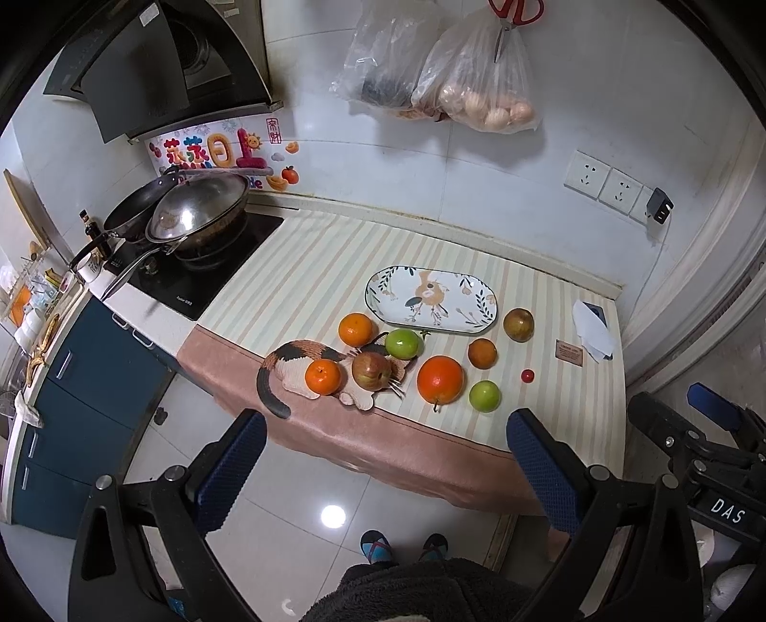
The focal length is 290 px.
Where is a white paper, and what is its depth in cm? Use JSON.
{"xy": [597, 339], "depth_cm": 53.5}
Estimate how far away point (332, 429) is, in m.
0.46
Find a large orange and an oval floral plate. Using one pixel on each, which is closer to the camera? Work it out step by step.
Large orange: at (440, 376), depth ≈ 45.4 cm
Oval floral plate: at (402, 294), depth ≈ 62.1 cm
Compare the depths: 45.4 < 62.1
Closer to the camera: large orange
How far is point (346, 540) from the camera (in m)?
0.94
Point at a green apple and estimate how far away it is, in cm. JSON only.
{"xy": [485, 394], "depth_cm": 45.0}
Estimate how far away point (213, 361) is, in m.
0.53
